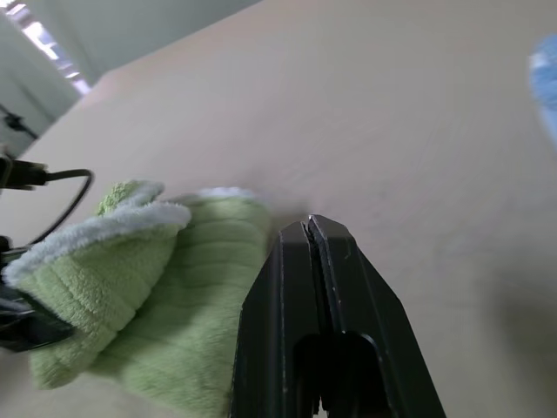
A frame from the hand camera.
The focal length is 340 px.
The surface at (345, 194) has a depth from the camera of 21.4 cm.
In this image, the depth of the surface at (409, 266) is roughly 16.1 cm.
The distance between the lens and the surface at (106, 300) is 15.2 cm.
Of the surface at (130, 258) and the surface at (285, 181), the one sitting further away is the surface at (285, 181).
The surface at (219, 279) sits 17.4 cm from the camera.
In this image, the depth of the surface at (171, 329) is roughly 16.7 cm.
